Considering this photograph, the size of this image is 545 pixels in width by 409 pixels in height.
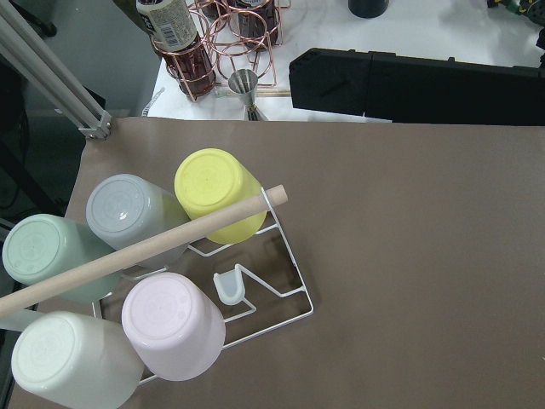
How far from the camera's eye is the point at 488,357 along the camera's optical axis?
1.260 feet

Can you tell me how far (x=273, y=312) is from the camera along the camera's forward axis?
0.424 meters

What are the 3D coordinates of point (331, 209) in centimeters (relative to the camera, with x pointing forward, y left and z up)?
(45.9, -6.8, -0.3)

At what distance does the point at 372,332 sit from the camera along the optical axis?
40.6 centimetres

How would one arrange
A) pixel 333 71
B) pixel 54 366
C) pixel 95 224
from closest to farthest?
pixel 54 366 < pixel 95 224 < pixel 333 71

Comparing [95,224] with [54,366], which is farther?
[95,224]

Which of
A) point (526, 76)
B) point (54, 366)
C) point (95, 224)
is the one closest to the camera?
point (54, 366)

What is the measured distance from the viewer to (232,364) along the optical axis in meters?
0.411

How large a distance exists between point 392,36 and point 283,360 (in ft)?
1.799

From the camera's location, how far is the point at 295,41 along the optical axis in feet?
2.254

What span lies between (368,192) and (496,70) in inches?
7.78

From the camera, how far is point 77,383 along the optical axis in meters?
0.277

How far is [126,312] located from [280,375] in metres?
0.192

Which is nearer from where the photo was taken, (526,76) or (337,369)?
(337,369)

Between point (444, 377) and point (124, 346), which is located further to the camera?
point (444, 377)

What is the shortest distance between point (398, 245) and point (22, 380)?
0.359 m

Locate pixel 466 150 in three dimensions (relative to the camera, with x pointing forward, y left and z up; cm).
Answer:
(46.5, -22.7, 6.6)

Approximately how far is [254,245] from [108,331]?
187 mm

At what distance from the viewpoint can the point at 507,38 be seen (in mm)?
631

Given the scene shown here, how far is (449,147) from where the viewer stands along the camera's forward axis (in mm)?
468

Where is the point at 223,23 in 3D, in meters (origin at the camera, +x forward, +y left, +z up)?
(0.680, 0.085, 0.315)

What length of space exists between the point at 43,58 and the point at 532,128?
54.2cm

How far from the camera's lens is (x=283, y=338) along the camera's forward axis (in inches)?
16.30
